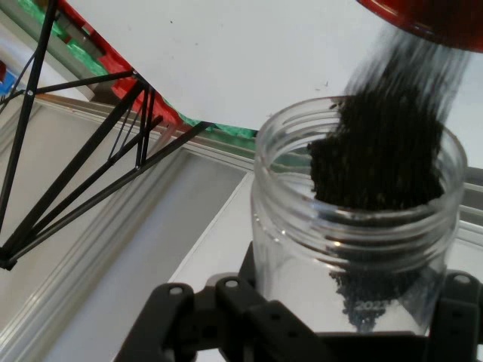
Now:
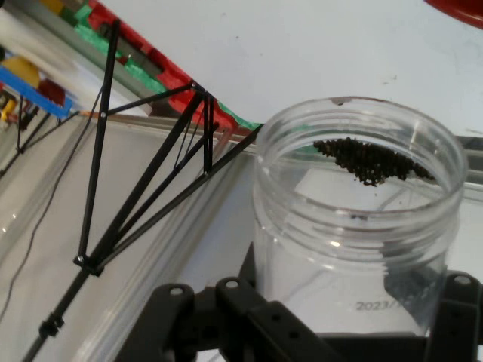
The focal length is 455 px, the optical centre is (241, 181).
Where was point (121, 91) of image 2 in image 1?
[61, 71]
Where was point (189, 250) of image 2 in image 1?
[118, 247]
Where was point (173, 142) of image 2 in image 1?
[107, 130]
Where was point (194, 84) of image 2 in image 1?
[135, 72]
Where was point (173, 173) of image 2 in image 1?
[107, 165]
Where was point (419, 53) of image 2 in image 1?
[352, 59]
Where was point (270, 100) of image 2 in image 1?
[208, 96]
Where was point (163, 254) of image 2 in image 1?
[89, 249]
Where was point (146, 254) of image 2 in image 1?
[70, 248]
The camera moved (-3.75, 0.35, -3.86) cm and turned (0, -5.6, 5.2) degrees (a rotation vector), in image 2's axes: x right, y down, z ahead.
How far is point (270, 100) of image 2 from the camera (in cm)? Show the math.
Match in image 1: (208, 96)
Lens distortion: small
Without the rotation = (208, 96) rotated by (0, 5.6, -5.2) degrees = (245, 98)
Parallax in x = 245 - 270 = -25 px
Pixels from centre = 245 - 241 = 4 px
Depth = (focal length × move right - pixels from centre × move ahead) / parallax = (455 × (-3.75) - 4 × (-3.86)) / (-25) = (-1706.25 - (-15.44)) / (-25) = -1690.81 / (-25) = 67.6 cm
